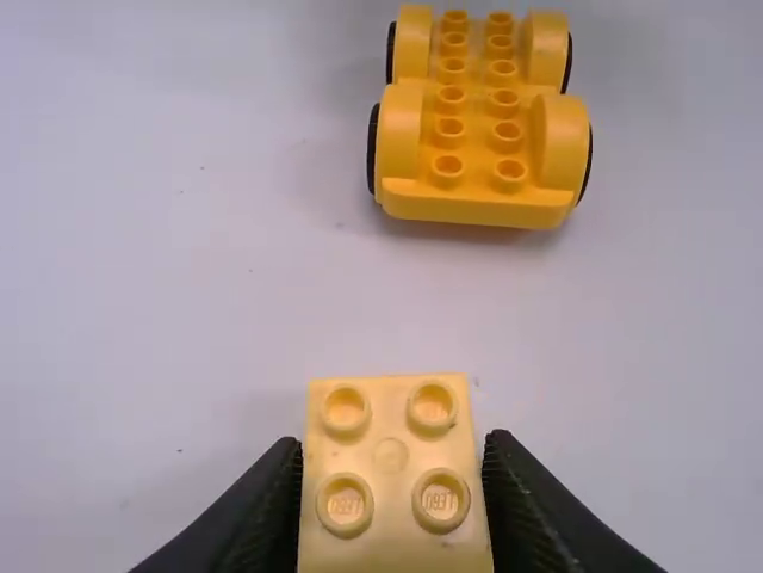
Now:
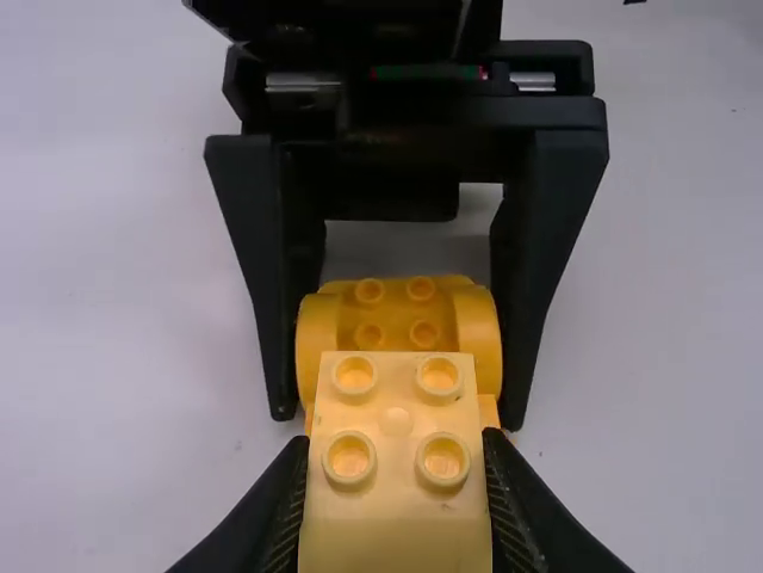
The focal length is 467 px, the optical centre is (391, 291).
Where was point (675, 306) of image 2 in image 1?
[706, 85]
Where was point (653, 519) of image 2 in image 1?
[671, 208]
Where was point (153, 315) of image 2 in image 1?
[238, 59]
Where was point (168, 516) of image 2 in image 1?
[256, 177]
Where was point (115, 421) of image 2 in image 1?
[208, 120]
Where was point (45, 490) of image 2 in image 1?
[152, 155]
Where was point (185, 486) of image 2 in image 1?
[270, 161]
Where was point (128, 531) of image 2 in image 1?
[222, 183]
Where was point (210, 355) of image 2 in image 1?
[290, 86]
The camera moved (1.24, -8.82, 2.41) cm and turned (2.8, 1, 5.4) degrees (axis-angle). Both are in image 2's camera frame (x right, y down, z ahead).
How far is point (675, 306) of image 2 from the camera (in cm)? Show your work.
Same point in image 1: (706, 85)
Lens distortion: small
Corrected for the turn = (706, 85) rotated by (-2.8, -1, -5.4) degrees = (669, 87)
Shift in y = 87 - 306 = -219 px
Pixels from centre = 87 - 291 = -204 px
Depth = (focal length * move down - pixels from centre * move ahead) / shift = (467 * (-8.82) - (-204) * 2.41) / (-219) = (-4118.94 - (-491.64)) / (-219) = -3627.3 / (-219) = 16.6 cm
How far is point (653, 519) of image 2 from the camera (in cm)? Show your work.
Same point in image 1: (671, 208)
Lens distortion: small
Corrected for the turn = (671, 208) rotated by (-2.8, -1, -5.4) degrees = (650, 207)
Shift in y = 207 - 519 = -312 px
Pixels from centre = 207 - 291 = -84 px
Depth = (focal length * move down - pixels from centre * move ahead) / shift = (467 * (-8.82) - (-84) * 2.41) / (-312) = (-4118.94 - (-202.44)) / (-312) = -3916.5 / (-312) = 12.6 cm
